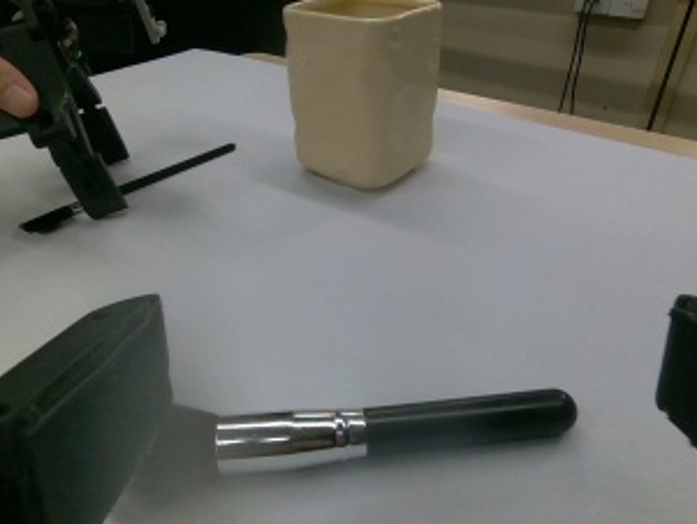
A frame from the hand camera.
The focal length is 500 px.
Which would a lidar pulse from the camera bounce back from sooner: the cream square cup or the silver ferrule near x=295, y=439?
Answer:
The silver ferrule
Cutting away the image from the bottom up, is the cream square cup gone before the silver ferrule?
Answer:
No
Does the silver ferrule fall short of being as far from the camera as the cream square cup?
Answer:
Yes
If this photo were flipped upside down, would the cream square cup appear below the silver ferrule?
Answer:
Yes
